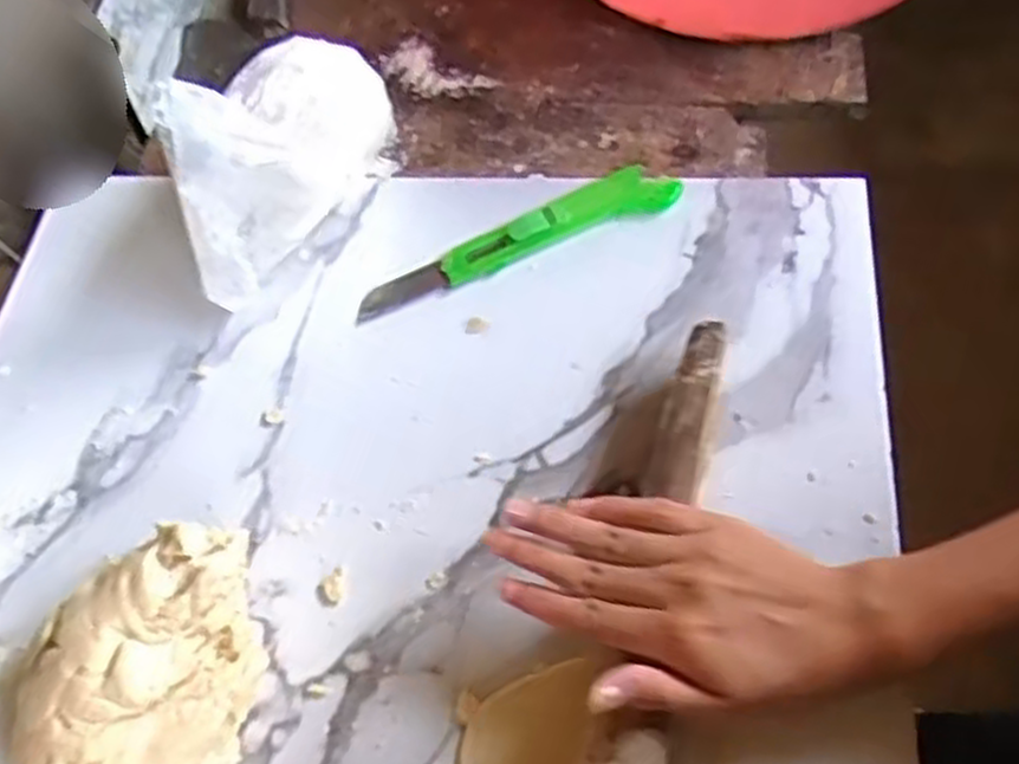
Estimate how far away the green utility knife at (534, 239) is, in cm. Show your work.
Edge pixels: (361, 301), (681, 182)
Real size parallel to the image plane ≈ 19.4 cm
Size in pixels = √((681 − 361)² + (301 − 182)²) = 341 px
Focal length ≈ 930 px
Depth = focal length × real size / size in pixels = 930 × 19.4 / 341 = 52.9 cm
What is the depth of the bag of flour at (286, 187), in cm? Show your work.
Edge pixels: (170, 79), (248, 304)
Real size parallel to the image plane ≈ 13.0 cm
Size in pixels = √((248 − 170)² + (304 − 79)²) = 238 px
Depth = focal length × real size / size in pixels = 930 × 13.0 / 238 = 50.8 cm
